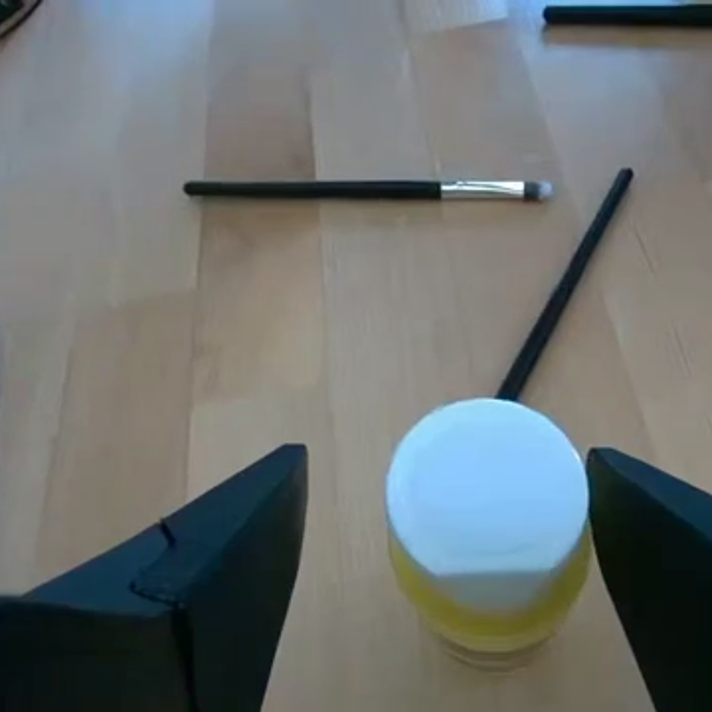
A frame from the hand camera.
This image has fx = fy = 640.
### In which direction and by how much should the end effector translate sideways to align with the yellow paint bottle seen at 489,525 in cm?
right: 0.4

